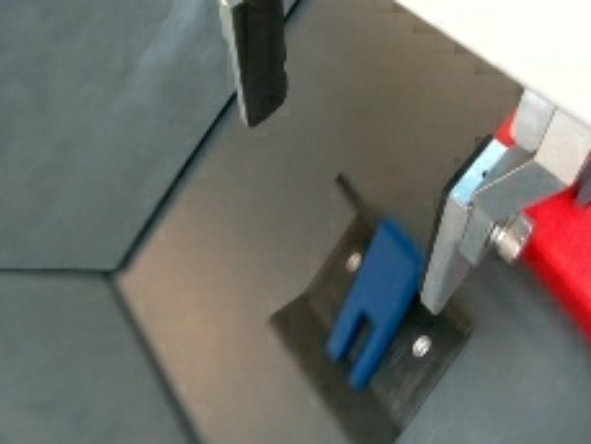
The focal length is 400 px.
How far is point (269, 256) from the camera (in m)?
0.380
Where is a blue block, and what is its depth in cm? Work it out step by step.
Position in the image: (385, 285)
Edge pixels: (348, 293), (400, 316)
Size in the image = √((400 − 348)² + (316 − 293)²) = 57 px
Physical size ≈ 4.2 cm
Depth = focal length × physical size ÷ size in the image = 400 × 4.2 ÷ 57 = 29.5 cm
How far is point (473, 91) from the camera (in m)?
0.340
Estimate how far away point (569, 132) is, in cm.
8.7
